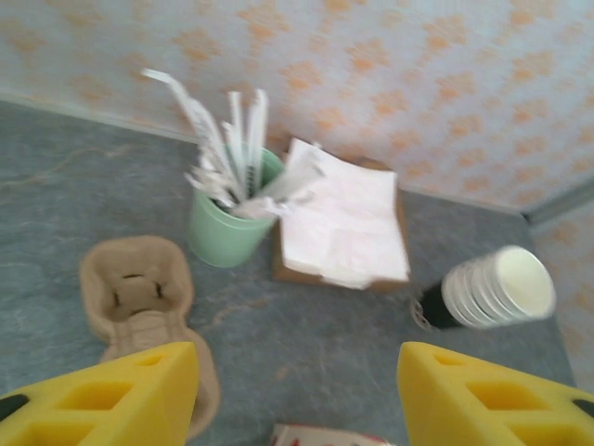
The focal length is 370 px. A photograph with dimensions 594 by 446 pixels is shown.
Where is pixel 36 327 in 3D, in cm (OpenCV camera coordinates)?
(-29.6, 12.0, 41.8)

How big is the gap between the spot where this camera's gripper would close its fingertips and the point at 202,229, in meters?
0.369

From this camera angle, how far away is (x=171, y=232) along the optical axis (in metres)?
0.519

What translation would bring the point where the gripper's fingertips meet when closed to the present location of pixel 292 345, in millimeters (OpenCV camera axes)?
(-1, 135, 417)

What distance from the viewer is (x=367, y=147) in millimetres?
644

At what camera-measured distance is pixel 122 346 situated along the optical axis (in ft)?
1.135

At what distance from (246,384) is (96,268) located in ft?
0.765

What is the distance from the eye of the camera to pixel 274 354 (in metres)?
0.496

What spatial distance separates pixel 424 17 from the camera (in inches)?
16.97

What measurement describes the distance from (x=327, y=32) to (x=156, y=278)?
1.193 ft

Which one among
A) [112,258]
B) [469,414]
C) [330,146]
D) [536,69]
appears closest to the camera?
[469,414]

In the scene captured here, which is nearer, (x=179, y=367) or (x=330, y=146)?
(x=179, y=367)

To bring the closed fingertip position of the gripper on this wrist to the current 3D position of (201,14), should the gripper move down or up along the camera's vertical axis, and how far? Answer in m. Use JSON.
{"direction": "up", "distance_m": 0.284}

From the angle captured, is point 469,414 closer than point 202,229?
Yes

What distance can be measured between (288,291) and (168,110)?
1.098 ft

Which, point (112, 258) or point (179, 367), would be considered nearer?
point (179, 367)

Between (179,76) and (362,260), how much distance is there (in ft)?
1.230

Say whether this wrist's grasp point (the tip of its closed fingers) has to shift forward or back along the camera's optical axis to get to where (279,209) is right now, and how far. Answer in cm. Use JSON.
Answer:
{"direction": "forward", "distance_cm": 24.6}

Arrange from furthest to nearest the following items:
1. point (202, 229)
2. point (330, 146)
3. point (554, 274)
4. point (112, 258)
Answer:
point (554, 274), point (330, 146), point (202, 229), point (112, 258)

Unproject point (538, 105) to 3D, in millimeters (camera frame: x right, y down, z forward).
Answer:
(375, -180, 551)

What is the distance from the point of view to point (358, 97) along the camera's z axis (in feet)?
1.782

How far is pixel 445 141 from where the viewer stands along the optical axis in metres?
0.629

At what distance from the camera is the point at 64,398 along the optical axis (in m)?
0.065

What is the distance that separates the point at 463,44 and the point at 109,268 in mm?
506

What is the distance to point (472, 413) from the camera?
5.9cm

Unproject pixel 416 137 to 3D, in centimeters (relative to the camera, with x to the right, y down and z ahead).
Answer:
(21.1, -14.6, 62.0)

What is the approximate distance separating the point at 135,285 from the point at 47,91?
0.342 m
